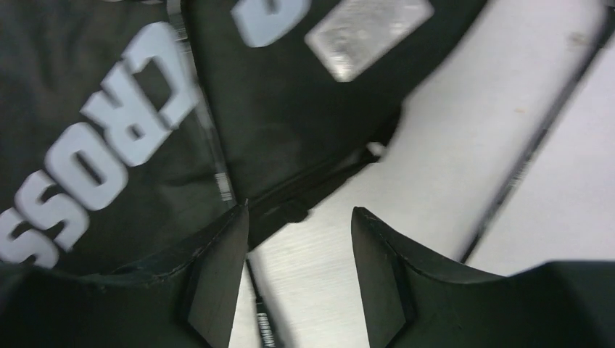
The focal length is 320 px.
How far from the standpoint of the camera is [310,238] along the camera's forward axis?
0.238 m

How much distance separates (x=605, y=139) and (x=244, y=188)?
255mm

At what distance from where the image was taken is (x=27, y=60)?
18.6 cm

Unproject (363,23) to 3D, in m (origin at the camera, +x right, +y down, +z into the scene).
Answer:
(0.035, -0.089, 0.186)

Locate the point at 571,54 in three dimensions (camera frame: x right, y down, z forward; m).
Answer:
(0.168, -0.076, 0.197)

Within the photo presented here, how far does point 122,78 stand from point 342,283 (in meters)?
0.214

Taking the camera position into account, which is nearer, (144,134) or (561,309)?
(561,309)

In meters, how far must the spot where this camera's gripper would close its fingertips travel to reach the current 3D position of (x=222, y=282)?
0.058

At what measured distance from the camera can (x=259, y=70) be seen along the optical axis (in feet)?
0.634

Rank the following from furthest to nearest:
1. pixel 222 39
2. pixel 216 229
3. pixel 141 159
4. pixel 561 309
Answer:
pixel 141 159
pixel 222 39
pixel 216 229
pixel 561 309

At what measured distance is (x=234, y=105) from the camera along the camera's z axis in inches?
7.90

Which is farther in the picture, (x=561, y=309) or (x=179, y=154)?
(x=179, y=154)

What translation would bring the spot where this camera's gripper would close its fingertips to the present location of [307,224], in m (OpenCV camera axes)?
(0.005, 0.020, 0.084)

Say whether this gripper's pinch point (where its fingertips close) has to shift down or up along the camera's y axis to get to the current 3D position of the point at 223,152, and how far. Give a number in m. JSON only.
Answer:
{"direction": "up", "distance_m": 0.032}

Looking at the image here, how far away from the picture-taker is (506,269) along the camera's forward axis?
25.6cm

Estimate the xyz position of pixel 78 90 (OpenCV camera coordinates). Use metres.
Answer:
(-0.141, -0.051, 0.193)

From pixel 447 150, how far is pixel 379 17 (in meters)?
0.099

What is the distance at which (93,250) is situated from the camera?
0.231 m

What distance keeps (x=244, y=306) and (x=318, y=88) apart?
184mm

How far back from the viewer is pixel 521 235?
9.63 inches

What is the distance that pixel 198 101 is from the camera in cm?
19.9

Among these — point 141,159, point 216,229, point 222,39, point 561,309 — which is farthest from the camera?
point 141,159

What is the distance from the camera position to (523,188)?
0.230 meters

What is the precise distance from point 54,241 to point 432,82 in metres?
0.290

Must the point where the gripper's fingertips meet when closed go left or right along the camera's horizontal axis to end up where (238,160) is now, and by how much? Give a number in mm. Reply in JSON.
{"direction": "left", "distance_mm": 42}

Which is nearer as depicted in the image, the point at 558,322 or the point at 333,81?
the point at 558,322

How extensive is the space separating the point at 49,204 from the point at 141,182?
0.227ft
